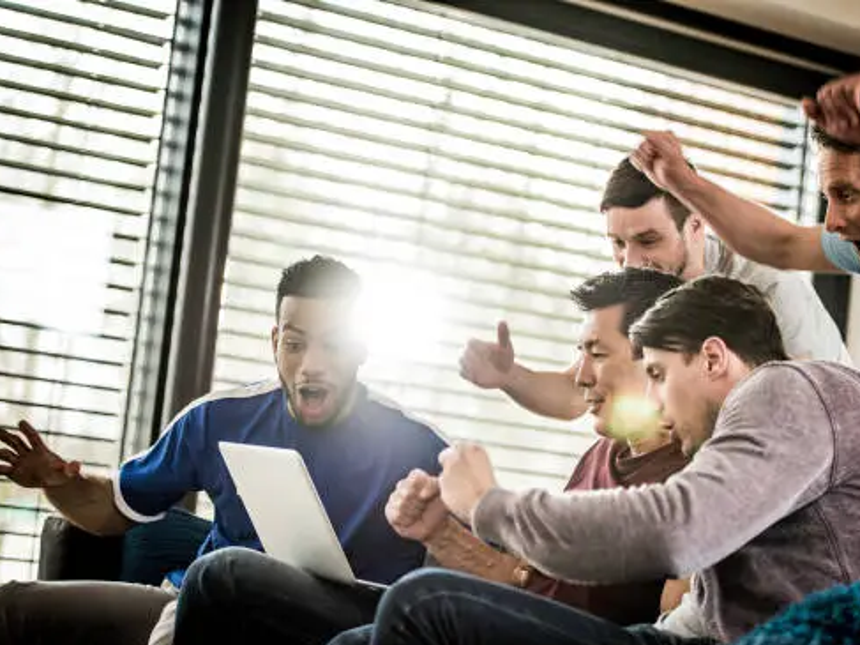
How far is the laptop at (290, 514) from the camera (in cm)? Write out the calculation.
Opposite edges: (219, 442), (384, 587)
Physical size: about 32.6 cm
Size in pixels = sqrt((384 - 219)^2 + (587 - 442)^2) = 220 px
Focal length: about 1570 px
Depth = focal length * physical size / size in pixels = 1570 * 32.6 / 220 = 232.6 cm
